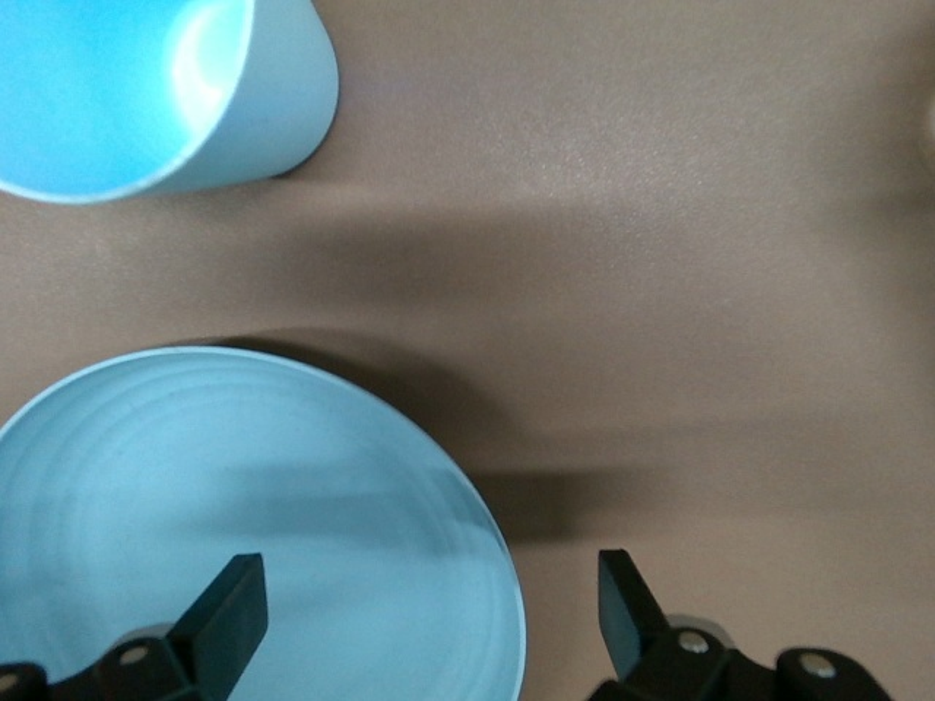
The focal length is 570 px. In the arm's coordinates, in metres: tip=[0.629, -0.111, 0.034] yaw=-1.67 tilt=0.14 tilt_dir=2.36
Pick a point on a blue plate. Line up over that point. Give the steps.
Blue plate: pixel (221, 527)
Spot straight below the gripper: (446, 504)
Offset right in the picture ≈ -0.085 m
Offset up in the picture ≈ -0.014 m
Picture right, in the arm's axes = (cos(yaw), sin(yaw)) = (cos(-1.67), sin(-1.67)) = (-0.099, -0.995)
Picture up, in the arm's axes = (-sin(yaw), cos(yaw)) = (0.995, -0.099)
Move = offset right · picture right + offset up · picture up = -0.085 · (-0.099, -0.995) + (-0.014) · (0.995, -0.099) = (-0.006, 0.086) m
New position = tip + move = (0.629, -0.111) + (-0.006, 0.086) = (0.623, -0.025) m
Distance to move = √((-0.006)² + 0.086²) = 0.086 m
Lined up to begin with (within 0.02 m)? 0.086 ≥ 0.02, so no
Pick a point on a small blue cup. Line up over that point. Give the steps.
Small blue cup: pixel (161, 88)
Spot straight below the gripper: (446, 504)
Offset right in the picture ≈ -0.084 m
Offset up in the picture ≈ 0.136 m
Picture right, in the arm's axes = (cos(yaw), sin(yaw)) = (cos(-1.67), sin(-1.67)) = (-0.099, -0.995)
Picture up, in the arm's axes = (-sin(yaw), cos(yaw)) = (0.995, -0.099)
Move = offset right · picture right + offset up · picture up = -0.084 · (-0.099, -0.995) + 0.136 · (0.995, -0.099) = (0.144, 0.070) m
New position = tip + move = (0.629, -0.111) + (0.144, 0.070) = (0.773, -0.041) m
Distance to move = √(0.144² + 0.070²) = 0.160 m
Lined up to begin with (within 0.02 m)? 0.160 ≥ 0.02, so no
